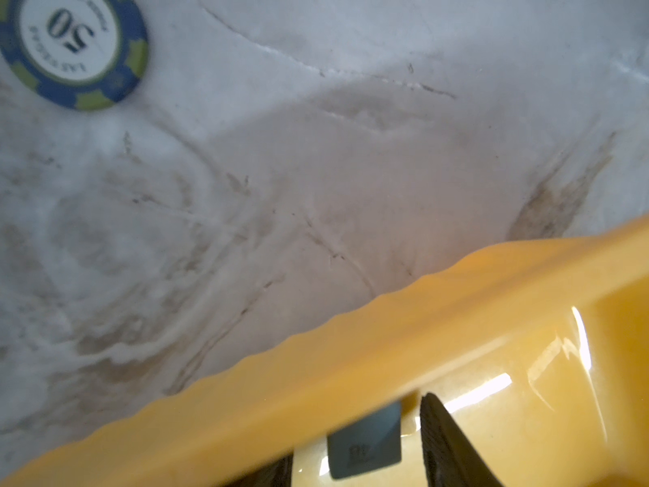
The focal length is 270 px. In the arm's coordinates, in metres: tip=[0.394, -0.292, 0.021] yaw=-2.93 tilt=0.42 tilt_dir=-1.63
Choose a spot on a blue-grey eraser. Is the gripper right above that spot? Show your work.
Blue-grey eraser: pixel (366, 447)
Spot straight below the gripper: (359, 408)
Offset right in the image ≈ 0.000 m
Offset up in the image ≈ -0.007 m
Image right, in the arm's axes = (cos(yaw), sin(yaw)) = (cos(-2.93), sin(-2.93)) = (-0.978, -0.210)
Image up, in the arm's axes = (-sin(yaw), cos(yaw)) = (0.210, -0.978)
Move = offset right · image right + offset up · image up = 0.000 · (-0.978, -0.210) + (-0.007) · (0.210, -0.978) = (-0.001, 0.007) m
Target = tip + move = (0.394, -0.292) + (-0.001, 0.007) = (0.393, -0.285) m
Length of the move = √((-0.001)² + 0.007²) = 0.007 m
Lined up (within 0.02 m)? 0.007 < 0.02, so yes
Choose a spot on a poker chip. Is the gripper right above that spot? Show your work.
Poker chip: pixel (70, 51)
Spot straight below the gripper: (359, 408)
Offset right in the image ≈ -0.084 m
Offset up in the image ≈ 0.107 m
Image right, in the arm's axes = (cos(yaw), sin(yaw)) = (cos(-2.93), sin(-2.93)) = (-0.978, -0.210)
Image up, in the arm's axes = (-sin(yaw), cos(yaw)) = (0.210, -0.978)
Move = offset right · image right + offset up · image up = -0.084 · (-0.978, -0.210) + 0.107 · (0.210, -0.978) = (0.105, -0.087) m
Target = tip + move = (0.394, -0.292) + (0.105, -0.087) = (0.499, -0.379) m
Length of the move = √(0.105² + (-0.087)²) = 0.136 m
Lined up (within 0.02 m)? 0.136 ≥ 0.02, so no
